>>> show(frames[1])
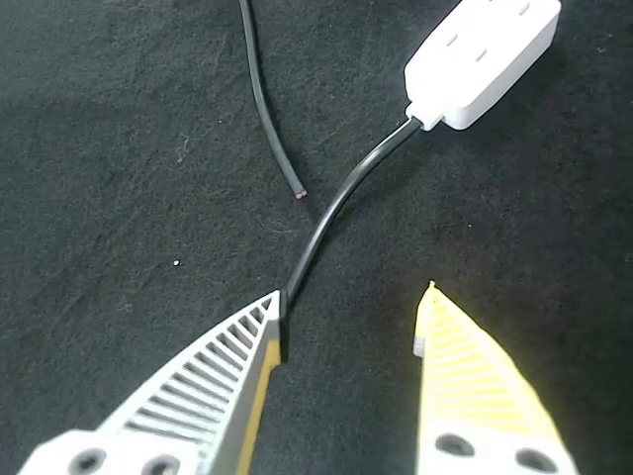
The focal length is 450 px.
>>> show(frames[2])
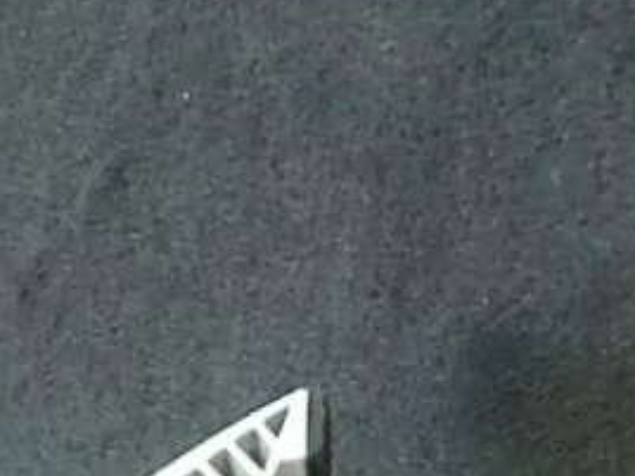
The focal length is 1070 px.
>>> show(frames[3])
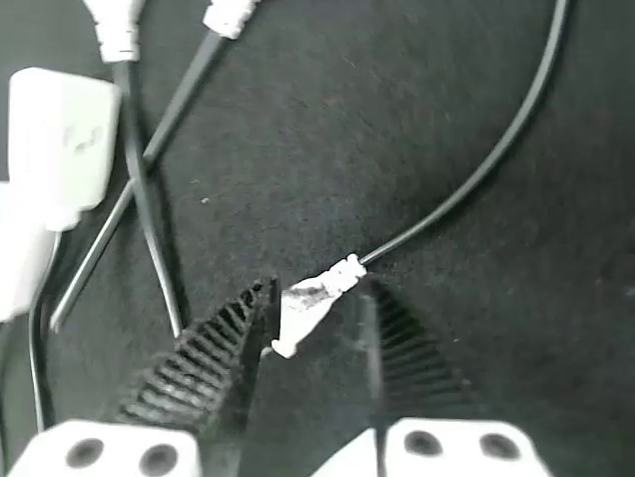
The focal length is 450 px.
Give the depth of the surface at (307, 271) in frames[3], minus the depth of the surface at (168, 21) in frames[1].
-57 millimetres
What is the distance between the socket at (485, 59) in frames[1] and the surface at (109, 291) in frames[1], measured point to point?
About 164 millimetres
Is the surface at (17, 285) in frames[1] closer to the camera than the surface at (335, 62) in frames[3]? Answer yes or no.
No
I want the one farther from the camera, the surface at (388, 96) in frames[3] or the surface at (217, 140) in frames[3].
The surface at (217, 140) in frames[3]
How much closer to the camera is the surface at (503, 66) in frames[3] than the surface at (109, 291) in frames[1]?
53 millimetres
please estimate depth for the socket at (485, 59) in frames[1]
About 146 millimetres
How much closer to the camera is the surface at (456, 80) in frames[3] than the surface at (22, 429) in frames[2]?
26 millimetres
